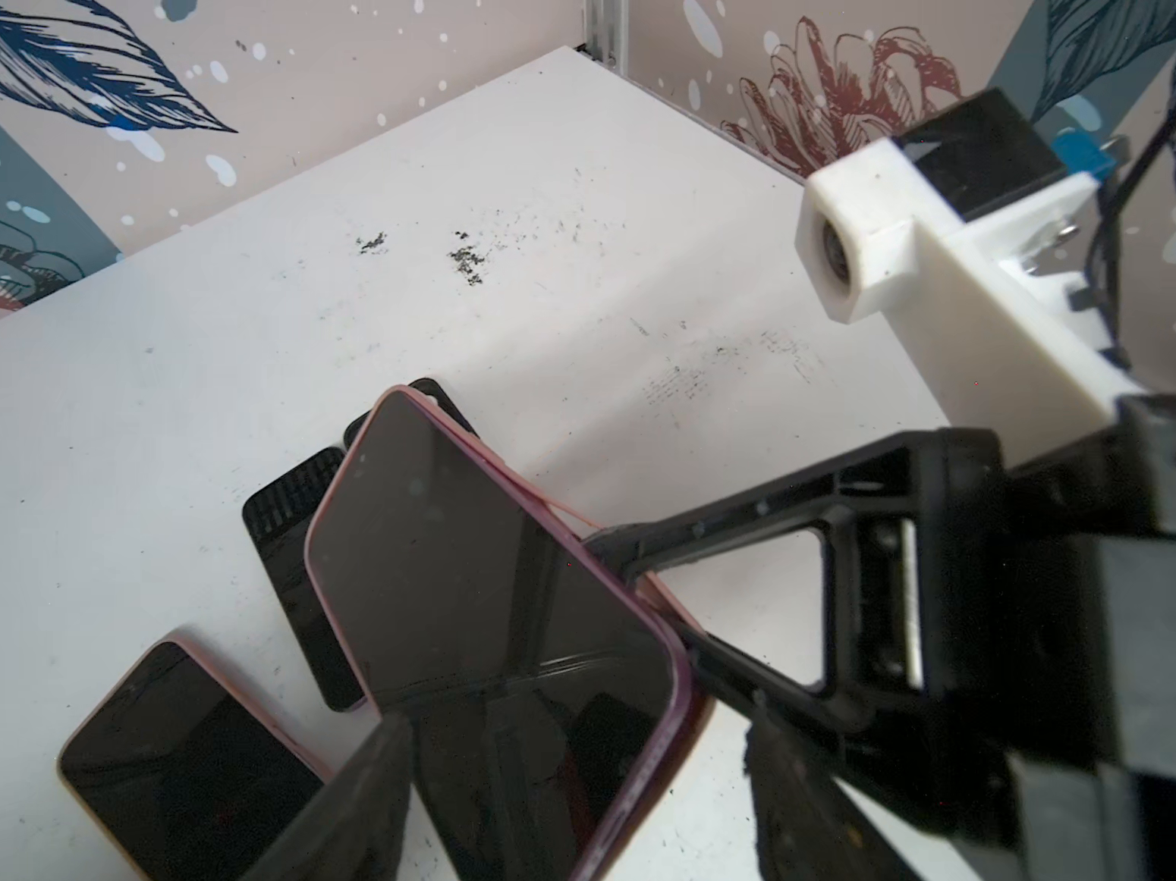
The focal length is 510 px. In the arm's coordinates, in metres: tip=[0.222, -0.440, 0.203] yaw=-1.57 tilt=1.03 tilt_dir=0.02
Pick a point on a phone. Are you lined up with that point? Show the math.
Phone: pixel (180, 766)
Where the gripper would land, going straight down: (574, 750)
Offset right in the picture ~ -0.202 m
Offset up in the picture ~ 0.004 m
Picture right, in the arm's axes = (cos(yaw), sin(yaw)) = (cos(-1.57), sin(-1.57)) = (0.001, -1.000)
Picture up, in the arm's axes = (-sin(yaw), cos(yaw)) = (1.000, 0.001)
Move = offset right * picture right + offset up * picture up = -0.202 * (0.001, -1.000) + 0.004 * (1.000, 0.001) = (0.004, 0.202) m
Target = tip + move = (0.222, -0.440) + (0.004, 0.202) = (0.226, -0.238) m
Length of the move = sqrt(0.004**2 + 0.202**2) = 0.202 m
Lined up (within 0.02 m)? 0.202 >= 0.02, so no
